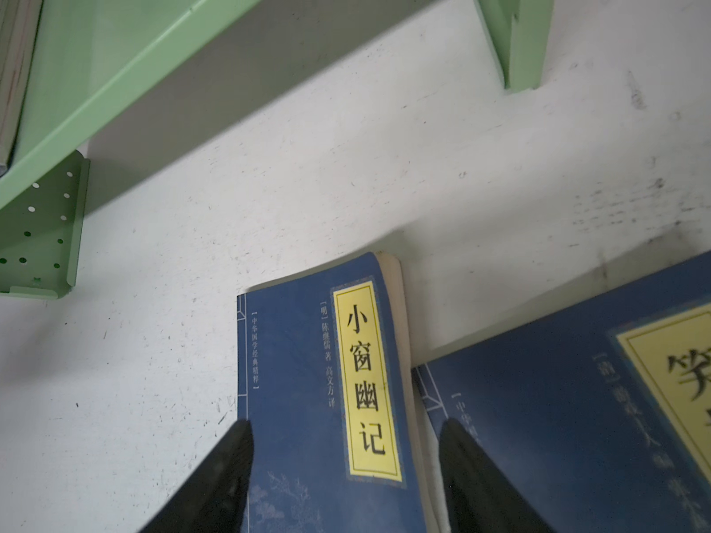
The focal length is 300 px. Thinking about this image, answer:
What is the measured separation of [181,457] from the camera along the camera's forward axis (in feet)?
0.76

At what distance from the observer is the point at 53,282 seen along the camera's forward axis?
1.112ft

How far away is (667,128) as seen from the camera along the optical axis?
0.14 m

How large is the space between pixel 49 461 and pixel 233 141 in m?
0.37

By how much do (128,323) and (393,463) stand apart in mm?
286

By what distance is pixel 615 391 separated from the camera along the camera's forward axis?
4.79 inches

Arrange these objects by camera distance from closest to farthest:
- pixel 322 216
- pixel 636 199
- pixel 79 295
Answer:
1. pixel 636 199
2. pixel 322 216
3. pixel 79 295

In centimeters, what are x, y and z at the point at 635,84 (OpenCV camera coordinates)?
(13.5, -8.3, 14.8)

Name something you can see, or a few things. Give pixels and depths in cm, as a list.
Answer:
- navy book [304, 369]: 18.7 cm

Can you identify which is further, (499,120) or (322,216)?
(322,216)

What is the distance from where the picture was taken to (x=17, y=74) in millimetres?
158

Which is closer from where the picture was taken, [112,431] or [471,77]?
[471,77]

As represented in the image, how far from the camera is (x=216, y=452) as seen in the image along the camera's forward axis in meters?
0.08

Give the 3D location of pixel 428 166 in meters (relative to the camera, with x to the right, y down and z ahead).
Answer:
(0.045, -0.058, 0.187)

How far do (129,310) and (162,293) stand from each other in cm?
5.3

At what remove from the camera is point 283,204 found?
23.2 centimetres

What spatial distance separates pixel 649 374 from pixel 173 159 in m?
0.39

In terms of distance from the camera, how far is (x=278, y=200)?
0.23m
